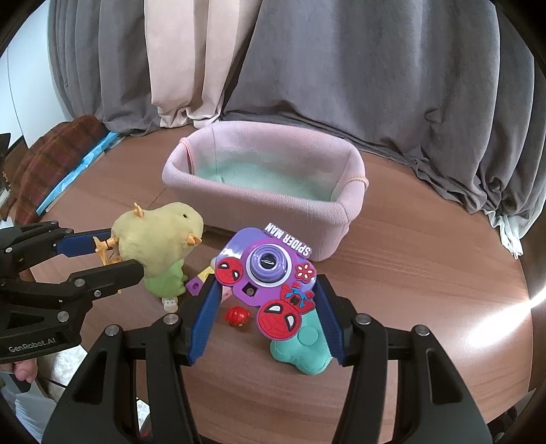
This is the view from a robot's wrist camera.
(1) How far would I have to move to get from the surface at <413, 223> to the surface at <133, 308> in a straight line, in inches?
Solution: Around 18.2in, point to point.
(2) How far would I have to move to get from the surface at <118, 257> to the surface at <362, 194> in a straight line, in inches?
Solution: Around 8.8in, point to point.
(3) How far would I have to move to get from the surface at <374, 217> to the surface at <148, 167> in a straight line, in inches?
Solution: Around 18.8in, point to point.
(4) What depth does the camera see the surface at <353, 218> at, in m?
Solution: 0.188m from the camera.
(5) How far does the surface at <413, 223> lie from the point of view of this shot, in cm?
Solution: Roughly 31.6cm from the viewpoint.
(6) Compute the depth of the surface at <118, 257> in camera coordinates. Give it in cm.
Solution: Depth: 12.3cm.
